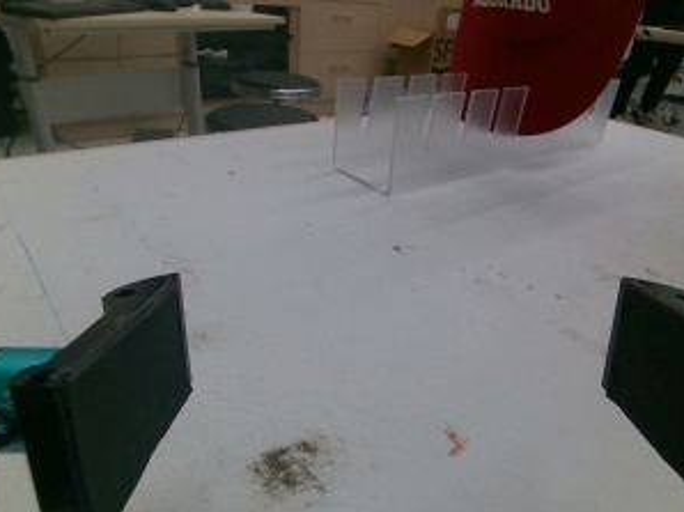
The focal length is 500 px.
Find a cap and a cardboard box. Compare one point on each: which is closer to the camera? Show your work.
Cap: pixel (545, 44), depth ≈ 38.4 cm
Cardboard box: pixel (425, 47), depth ≈ 294.3 cm
Compare the depths: 38.4 < 294.3
Closer to the camera: cap
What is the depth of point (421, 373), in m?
0.20
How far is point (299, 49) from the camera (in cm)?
275.3
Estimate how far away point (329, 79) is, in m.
2.94
